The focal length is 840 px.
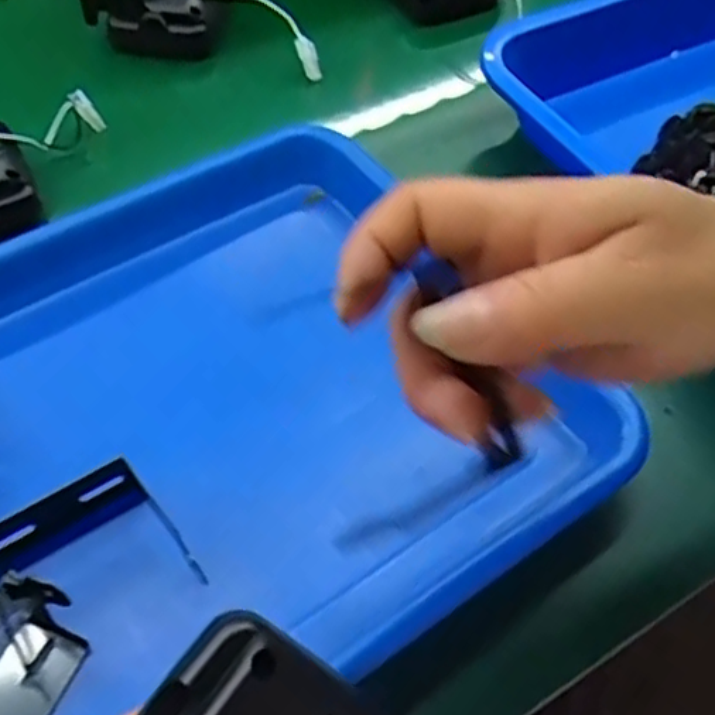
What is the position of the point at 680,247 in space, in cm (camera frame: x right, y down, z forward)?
(8.2, -2.8, 21.1)

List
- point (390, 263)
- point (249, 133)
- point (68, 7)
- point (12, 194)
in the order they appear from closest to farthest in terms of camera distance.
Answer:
point (390, 263) → point (12, 194) → point (68, 7) → point (249, 133)

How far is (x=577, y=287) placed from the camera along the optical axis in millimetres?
208

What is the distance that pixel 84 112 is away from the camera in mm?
471

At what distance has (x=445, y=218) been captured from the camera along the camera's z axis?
22.6 centimetres

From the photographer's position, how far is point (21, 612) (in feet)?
0.968

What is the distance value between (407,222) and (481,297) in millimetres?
32

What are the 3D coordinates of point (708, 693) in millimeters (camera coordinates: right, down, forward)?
(187, 179, 449)

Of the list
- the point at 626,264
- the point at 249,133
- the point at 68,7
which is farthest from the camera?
the point at 249,133

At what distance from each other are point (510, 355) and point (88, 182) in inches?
14.40

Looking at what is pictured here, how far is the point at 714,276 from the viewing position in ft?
0.700

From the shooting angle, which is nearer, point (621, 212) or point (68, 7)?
point (621, 212)

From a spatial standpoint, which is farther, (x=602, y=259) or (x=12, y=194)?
(x=12, y=194)

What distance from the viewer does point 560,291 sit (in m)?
0.208

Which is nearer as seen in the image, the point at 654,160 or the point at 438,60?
the point at 654,160

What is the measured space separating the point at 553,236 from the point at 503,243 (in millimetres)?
13

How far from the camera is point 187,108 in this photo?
22.02 inches

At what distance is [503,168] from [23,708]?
15.04 inches

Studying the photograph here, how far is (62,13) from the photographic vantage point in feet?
1.696

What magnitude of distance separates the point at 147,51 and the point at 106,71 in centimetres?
3.0

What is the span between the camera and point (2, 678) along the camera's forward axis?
0.941 feet

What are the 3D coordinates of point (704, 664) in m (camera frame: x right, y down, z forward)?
(0.184, 0.163, 0.447)

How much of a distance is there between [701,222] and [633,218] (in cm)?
1.9
